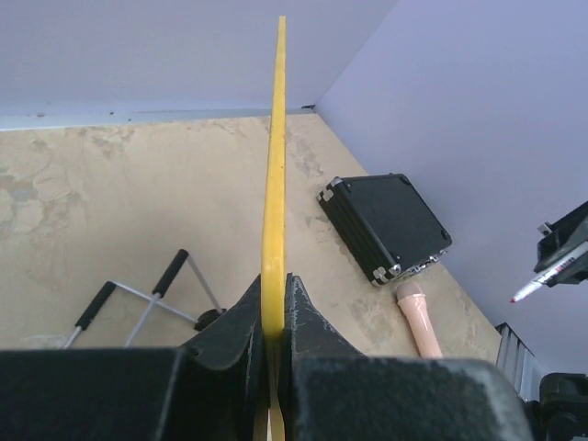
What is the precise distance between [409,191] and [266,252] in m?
0.788

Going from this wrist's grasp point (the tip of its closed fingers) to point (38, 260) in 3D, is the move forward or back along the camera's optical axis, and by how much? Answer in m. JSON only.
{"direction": "forward", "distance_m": 0.192}

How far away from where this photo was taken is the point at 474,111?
76.7 centimetres

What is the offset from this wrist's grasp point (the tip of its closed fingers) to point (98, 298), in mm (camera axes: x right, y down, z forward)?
(-188, 49, 199)

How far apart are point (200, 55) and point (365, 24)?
0.423 m

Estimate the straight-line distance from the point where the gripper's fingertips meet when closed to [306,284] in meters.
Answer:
0.396

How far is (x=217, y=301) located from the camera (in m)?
0.431

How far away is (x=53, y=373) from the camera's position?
0.032 meters

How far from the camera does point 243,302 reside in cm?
10.7

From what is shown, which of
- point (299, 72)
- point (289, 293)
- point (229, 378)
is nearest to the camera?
point (229, 378)

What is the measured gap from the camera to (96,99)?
19.42 inches

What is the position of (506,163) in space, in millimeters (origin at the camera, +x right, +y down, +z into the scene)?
(441, -129, 757)

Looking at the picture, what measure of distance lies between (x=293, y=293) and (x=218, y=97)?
628mm

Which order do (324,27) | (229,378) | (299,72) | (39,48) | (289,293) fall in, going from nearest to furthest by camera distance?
(229,378) → (289,293) → (39,48) → (324,27) → (299,72)

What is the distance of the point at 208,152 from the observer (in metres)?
0.584

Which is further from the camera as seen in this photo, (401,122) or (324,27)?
(401,122)

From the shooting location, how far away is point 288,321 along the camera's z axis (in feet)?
0.303

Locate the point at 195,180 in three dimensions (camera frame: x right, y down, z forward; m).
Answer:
(-0.155, -0.063, 0.529)

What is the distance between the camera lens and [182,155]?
21.39 inches

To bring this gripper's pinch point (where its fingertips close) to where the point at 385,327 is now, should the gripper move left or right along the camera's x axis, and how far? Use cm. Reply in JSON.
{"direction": "right", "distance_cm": 14.9}

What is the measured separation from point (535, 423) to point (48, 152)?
79.8 cm

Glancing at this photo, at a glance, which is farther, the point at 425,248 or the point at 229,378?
the point at 425,248

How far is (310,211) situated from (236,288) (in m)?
0.247

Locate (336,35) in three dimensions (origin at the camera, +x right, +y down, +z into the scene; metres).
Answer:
(0.078, -0.399, 0.755)

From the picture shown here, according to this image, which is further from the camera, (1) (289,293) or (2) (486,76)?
(2) (486,76)

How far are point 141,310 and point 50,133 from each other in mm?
248

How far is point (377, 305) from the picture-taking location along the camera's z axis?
613 mm
